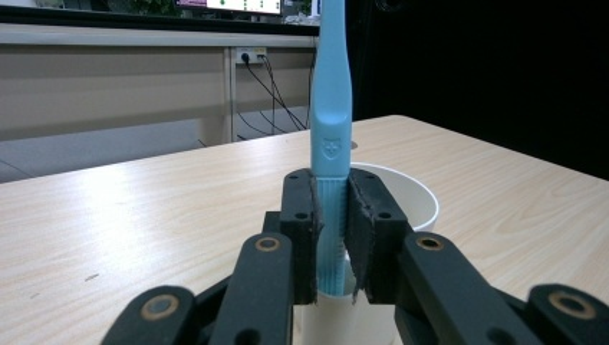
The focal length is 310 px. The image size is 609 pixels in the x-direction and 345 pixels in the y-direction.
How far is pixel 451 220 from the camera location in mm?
327

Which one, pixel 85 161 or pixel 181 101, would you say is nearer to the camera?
pixel 181 101

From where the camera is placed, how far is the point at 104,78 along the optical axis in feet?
3.890

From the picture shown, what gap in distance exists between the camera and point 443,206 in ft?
1.154

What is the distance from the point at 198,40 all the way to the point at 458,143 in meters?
0.952

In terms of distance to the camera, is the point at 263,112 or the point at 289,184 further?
the point at 263,112

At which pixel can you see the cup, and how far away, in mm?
(410, 197), 188 mm

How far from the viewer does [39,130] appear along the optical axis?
1.147m

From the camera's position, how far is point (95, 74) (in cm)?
116.2

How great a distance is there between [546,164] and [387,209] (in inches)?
21.17

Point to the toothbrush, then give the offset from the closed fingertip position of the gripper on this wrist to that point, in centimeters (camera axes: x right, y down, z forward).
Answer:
(331,130), offset (-0.2, -2.0, -2.3)

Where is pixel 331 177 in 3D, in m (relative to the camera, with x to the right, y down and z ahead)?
(0.008, 0.001, 0.096)

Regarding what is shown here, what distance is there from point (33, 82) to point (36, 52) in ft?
0.343

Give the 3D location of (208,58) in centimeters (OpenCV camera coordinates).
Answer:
(-42.5, -50.8, 138.0)

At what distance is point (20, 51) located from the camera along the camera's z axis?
102.2 centimetres

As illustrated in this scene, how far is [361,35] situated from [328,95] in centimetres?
140.6

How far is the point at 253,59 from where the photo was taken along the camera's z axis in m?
1.517

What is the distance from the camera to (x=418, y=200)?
0.181 m
